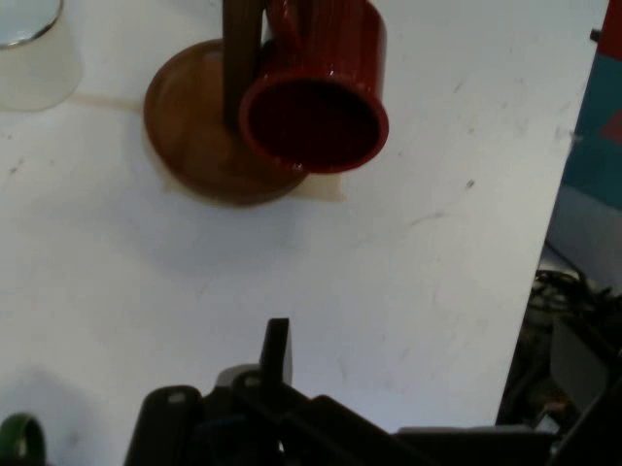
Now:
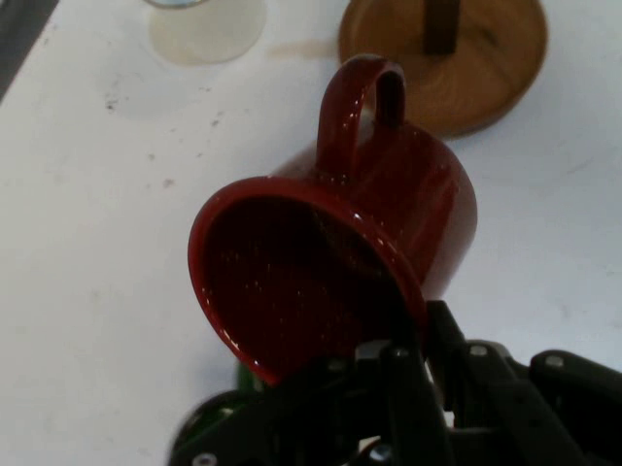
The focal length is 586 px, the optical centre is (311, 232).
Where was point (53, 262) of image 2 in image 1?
out of view
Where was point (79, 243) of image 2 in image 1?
out of view
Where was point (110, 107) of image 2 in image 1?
out of view
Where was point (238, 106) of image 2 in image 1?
[41, 156]
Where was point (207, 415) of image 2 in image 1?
out of view
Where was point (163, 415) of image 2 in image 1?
out of view
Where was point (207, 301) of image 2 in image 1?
moved
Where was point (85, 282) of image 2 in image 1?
out of view
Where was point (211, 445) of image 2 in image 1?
on the gripper
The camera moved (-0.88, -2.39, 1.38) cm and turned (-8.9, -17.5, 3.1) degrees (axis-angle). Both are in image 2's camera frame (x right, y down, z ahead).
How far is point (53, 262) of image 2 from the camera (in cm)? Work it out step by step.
Match in image 1: out of view, so can't triangulate
Depth by eye ≈ 46.8 cm
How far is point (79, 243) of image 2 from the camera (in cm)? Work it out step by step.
Match in image 1: out of view, so can't triangulate
Depth by eye ≈ 46.8 cm
